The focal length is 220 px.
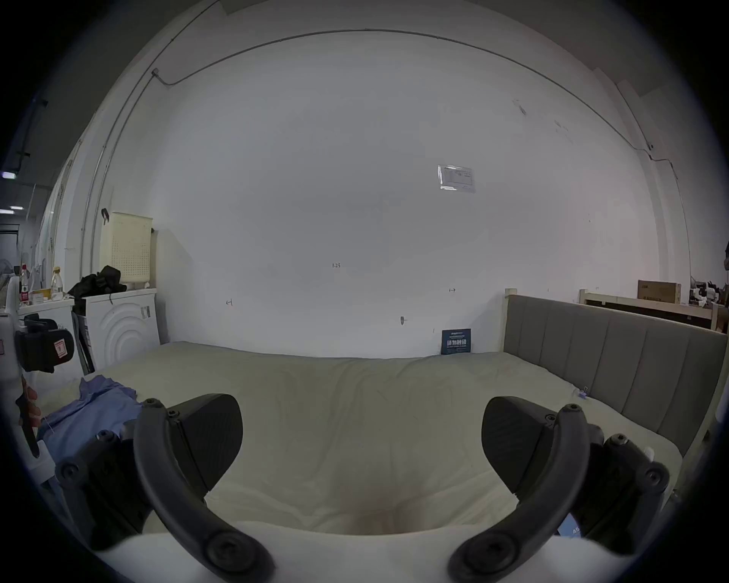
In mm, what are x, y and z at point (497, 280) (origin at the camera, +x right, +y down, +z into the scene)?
(760, -65, 1086)

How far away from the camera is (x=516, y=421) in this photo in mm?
57

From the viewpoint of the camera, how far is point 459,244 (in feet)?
3.526

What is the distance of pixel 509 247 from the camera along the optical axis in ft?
3.524

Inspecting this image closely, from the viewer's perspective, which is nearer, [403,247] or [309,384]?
[309,384]

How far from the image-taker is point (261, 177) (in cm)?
104.8

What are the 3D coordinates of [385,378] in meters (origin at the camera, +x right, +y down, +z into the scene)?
(0.083, 0.338, 0.799)

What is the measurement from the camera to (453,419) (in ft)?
1.641

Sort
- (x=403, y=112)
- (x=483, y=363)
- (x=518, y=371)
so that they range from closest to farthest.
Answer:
(x=518, y=371) → (x=483, y=363) → (x=403, y=112)

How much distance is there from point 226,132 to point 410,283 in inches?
62.76

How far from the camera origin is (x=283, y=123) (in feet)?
3.355

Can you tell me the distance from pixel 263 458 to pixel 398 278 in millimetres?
941

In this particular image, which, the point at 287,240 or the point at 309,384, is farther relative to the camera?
the point at 287,240

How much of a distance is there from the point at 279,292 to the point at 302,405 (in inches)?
25.69

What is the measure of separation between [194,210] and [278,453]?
1.450 metres

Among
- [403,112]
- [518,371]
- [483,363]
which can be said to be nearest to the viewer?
[518,371]

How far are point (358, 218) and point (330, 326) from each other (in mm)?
573

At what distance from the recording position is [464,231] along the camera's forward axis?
3.512 ft

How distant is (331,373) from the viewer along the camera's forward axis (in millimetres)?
846

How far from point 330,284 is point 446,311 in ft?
2.064

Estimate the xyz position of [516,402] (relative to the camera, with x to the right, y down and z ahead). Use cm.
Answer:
(5.9, 4.3, 6.3)

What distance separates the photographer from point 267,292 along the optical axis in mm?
1085

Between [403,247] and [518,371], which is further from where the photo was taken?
[403,247]
